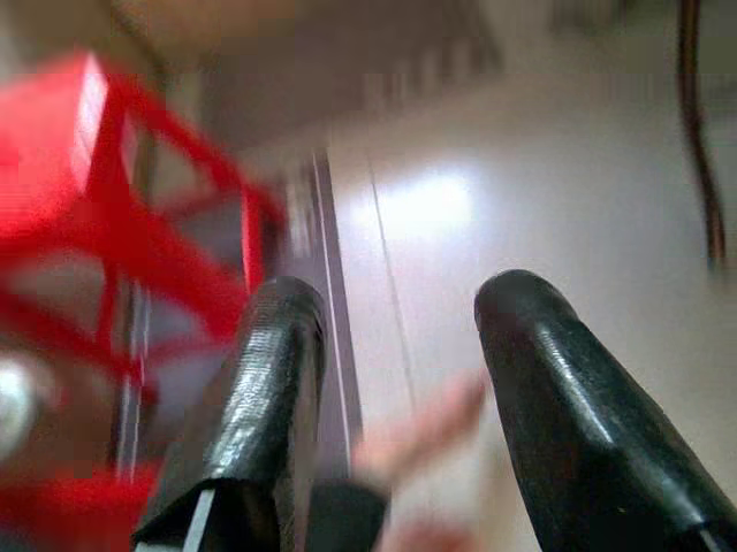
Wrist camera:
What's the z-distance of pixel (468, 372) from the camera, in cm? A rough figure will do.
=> It's about 76 centimeters away.
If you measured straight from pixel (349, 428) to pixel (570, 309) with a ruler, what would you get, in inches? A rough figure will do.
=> Close to 29 inches.
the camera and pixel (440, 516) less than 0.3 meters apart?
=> No
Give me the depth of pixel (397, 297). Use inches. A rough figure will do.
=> 33 inches or so.
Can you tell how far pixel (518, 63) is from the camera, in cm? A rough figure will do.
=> It's about 94 centimeters away.
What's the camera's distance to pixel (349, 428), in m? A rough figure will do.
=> I'd estimate 0.78 meters.
